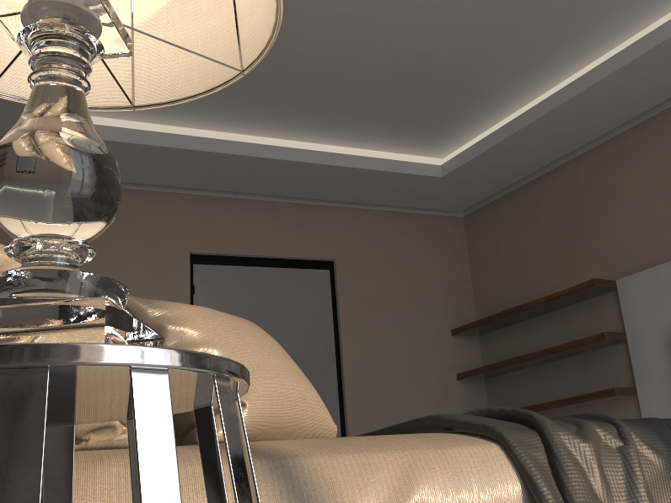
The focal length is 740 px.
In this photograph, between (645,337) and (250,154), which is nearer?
(645,337)

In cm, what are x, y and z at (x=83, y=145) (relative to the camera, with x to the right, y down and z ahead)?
(-24, -10, 73)

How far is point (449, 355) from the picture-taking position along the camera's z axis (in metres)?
5.31

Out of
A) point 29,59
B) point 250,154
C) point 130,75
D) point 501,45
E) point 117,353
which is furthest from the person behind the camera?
point 250,154

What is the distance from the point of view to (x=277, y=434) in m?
1.72

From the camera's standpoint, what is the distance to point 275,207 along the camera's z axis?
5209 millimetres

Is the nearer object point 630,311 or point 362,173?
point 630,311

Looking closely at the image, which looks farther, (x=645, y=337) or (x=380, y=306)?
(x=380, y=306)

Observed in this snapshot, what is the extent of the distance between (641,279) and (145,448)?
4.14 metres

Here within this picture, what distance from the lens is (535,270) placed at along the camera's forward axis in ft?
16.5

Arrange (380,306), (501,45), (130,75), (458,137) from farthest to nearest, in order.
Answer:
(380,306), (458,137), (501,45), (130,75)

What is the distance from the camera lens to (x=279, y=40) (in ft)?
12.3

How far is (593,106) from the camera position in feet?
13.7

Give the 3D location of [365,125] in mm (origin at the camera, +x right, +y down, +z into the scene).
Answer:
(191, -784, 4637)

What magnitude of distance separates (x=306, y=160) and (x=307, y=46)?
99 cm

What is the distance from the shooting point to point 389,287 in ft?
17.5

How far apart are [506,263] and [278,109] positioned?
2019mm

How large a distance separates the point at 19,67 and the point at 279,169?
12.3ft

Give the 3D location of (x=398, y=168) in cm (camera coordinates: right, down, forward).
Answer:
(42, -55, 490)

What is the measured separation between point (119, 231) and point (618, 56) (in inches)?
123

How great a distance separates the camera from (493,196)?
548 cm

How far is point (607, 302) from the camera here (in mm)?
4466

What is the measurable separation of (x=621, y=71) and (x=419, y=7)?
1172mm
